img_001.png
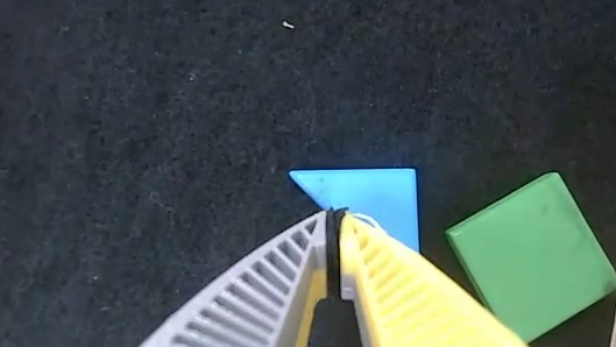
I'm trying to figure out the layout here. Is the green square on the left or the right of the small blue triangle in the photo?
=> right
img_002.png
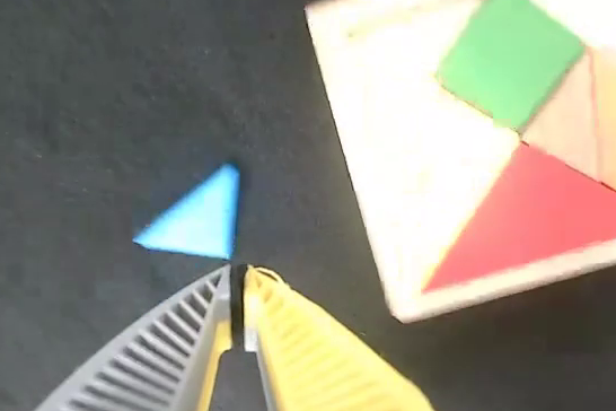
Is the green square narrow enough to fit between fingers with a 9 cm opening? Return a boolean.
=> true
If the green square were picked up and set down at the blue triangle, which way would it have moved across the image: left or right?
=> left
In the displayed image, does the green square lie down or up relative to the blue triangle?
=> up
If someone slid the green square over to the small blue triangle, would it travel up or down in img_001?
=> up
